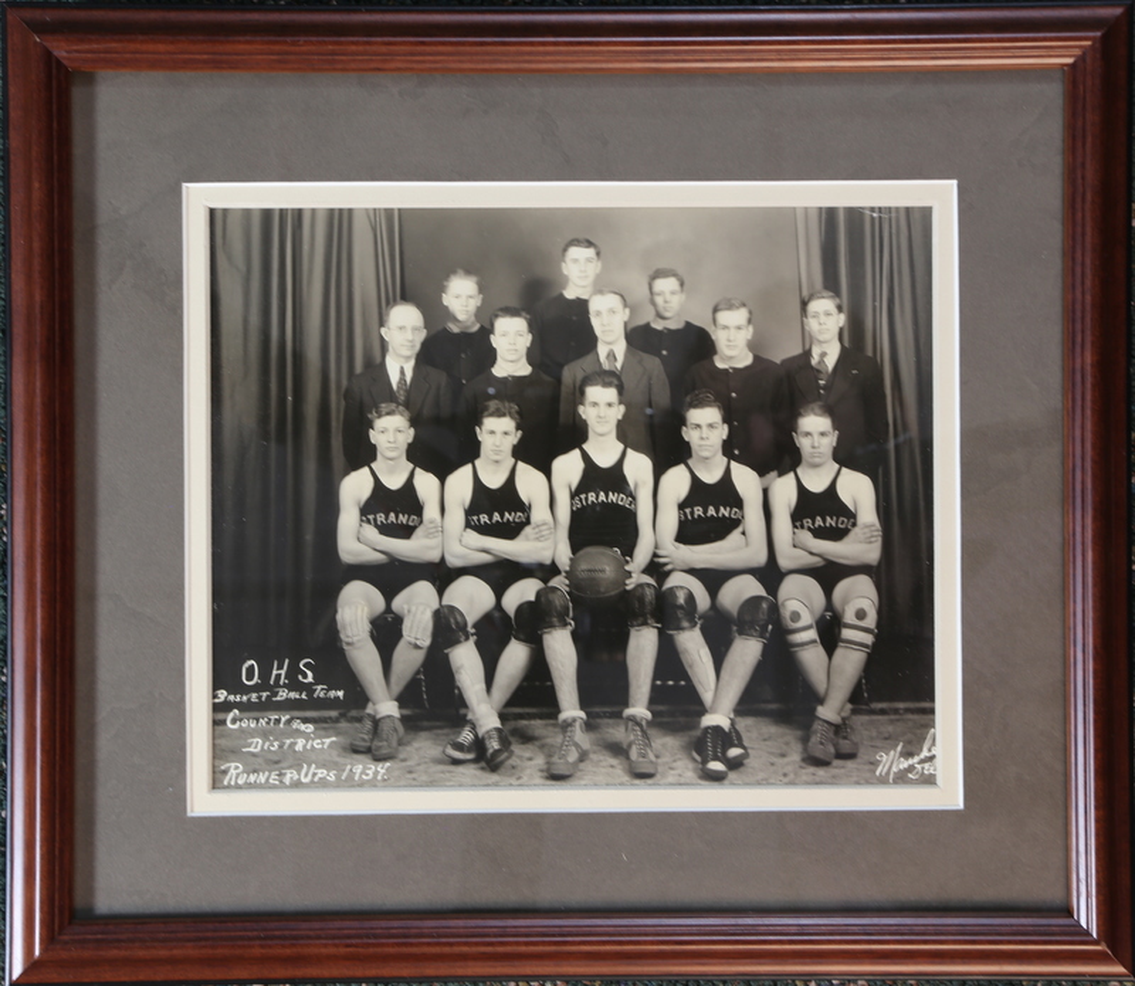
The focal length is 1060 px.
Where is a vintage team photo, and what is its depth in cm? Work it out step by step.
Pixel: (572, 500)
Edges: (192, 494), (952, 505)
Size in pixels = √((952 - 192)² + (505 - 494)²) = 760 px
Physical size ≈ 26.3 cm
Distance = focal length · physical size / size in pixels = 1060 · 26.3 / 760 = 36.7 cm
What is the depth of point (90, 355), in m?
0.364
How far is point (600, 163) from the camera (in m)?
0.365
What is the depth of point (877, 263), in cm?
36.9
